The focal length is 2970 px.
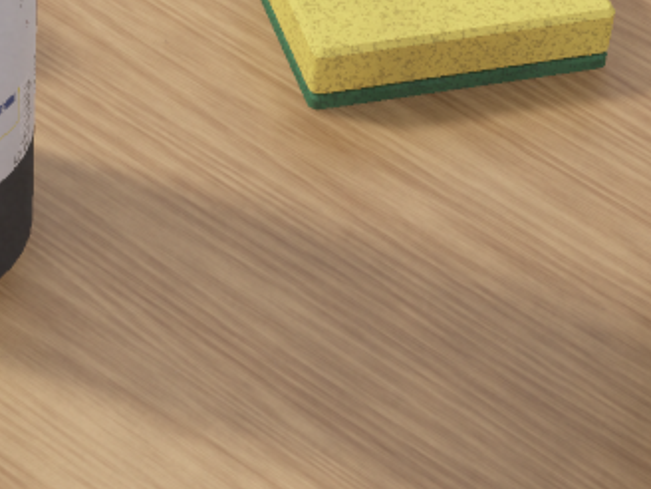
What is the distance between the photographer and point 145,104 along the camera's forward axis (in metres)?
0.953

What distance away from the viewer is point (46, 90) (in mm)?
954

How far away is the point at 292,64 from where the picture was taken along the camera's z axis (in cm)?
96.6

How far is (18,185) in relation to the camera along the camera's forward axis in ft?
2.876

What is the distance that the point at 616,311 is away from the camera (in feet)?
2.960

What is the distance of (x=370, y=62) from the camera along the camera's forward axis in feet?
3.110
